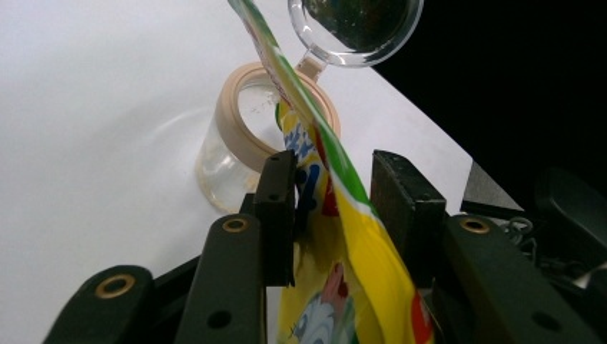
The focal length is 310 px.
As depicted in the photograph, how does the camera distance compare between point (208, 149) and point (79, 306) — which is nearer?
point (79, 306)

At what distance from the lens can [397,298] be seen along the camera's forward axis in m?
0.062

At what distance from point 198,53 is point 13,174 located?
0.585 feet

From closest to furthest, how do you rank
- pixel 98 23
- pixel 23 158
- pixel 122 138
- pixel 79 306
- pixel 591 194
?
pixel 79 306 → pixel 23 158 → pixel 122 138 → pixel 98 23 → pixel 591 194

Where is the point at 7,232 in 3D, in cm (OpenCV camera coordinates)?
(-17.7, 3.6, 18.5)

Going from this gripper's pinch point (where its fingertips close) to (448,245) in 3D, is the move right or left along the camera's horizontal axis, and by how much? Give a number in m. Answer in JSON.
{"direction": "right", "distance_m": 0.024}

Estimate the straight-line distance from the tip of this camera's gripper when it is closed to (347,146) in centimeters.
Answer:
23.0

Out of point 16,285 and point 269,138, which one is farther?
point 269,138

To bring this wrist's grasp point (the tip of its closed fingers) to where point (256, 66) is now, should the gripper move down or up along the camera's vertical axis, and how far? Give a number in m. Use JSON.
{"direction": "up", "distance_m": 0.070}

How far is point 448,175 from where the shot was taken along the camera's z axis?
39.4cm

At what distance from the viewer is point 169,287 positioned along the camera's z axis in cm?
6.9

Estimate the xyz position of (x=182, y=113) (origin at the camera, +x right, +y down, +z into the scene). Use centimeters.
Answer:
(-10.5, -5.1, 26.9)

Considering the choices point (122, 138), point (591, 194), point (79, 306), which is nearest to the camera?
point (79, 306)

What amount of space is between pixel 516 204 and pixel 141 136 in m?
1.630

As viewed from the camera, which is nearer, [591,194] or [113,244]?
[113,244]

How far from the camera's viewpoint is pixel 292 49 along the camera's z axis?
368mm

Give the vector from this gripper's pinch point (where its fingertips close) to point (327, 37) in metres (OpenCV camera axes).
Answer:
(0.006, -0.091, 0.095)

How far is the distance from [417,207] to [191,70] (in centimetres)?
27.4

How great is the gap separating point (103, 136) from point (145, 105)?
0.042m

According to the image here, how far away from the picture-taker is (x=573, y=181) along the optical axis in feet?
1.178

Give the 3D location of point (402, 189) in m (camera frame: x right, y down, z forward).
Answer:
(0.027, 0.005, 0.083)

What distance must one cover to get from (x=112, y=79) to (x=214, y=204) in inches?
5.26

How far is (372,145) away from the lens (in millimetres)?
355

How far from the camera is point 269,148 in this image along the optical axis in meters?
0.177

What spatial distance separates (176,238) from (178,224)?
0.011 metres

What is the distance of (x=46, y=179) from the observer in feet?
0.670

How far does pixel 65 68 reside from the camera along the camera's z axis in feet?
0.790
